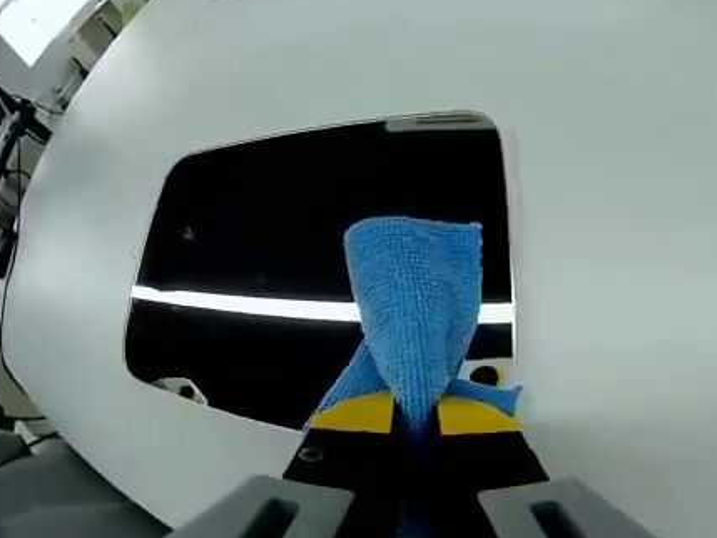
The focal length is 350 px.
Camera-to-spot at (612, 151) range? In cm, please. A rough figure will do.
Answer:
13 centimetres
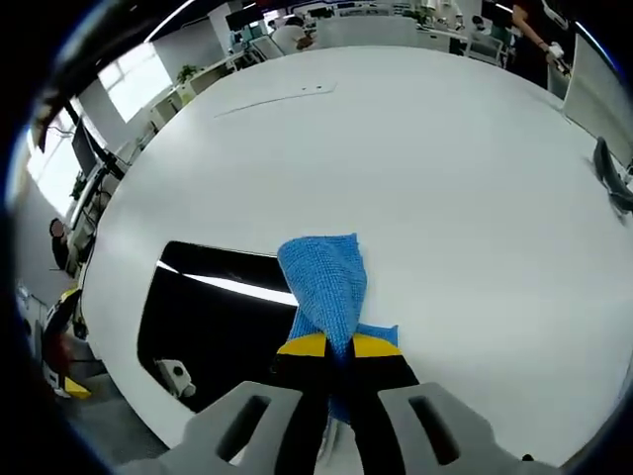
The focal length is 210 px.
Camera-to-spot at (315, 248) range? In cm, please. A rough figure will do.
Answer:
12 centimetres
